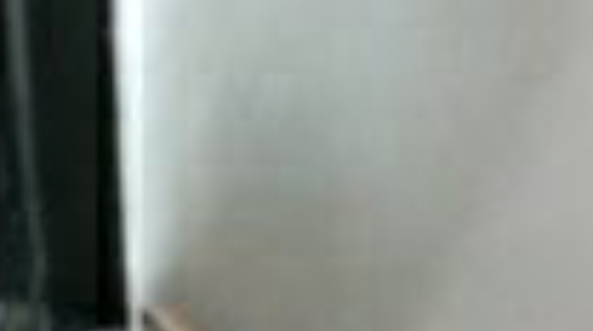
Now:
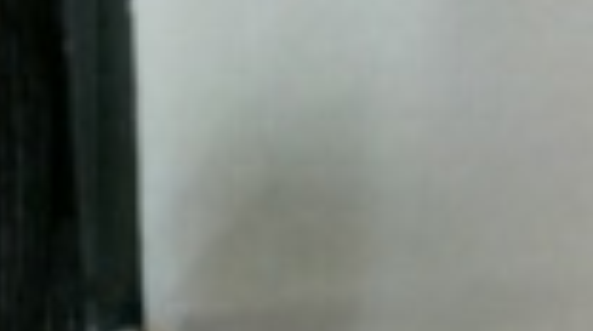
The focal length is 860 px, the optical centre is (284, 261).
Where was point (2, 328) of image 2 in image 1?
out of view
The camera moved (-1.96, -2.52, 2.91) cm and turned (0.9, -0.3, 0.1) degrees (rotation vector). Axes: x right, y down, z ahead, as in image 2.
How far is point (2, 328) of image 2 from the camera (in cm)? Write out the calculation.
Match in image 1: out of view, so can't triangulate
Depth ≈ 14.1 cm
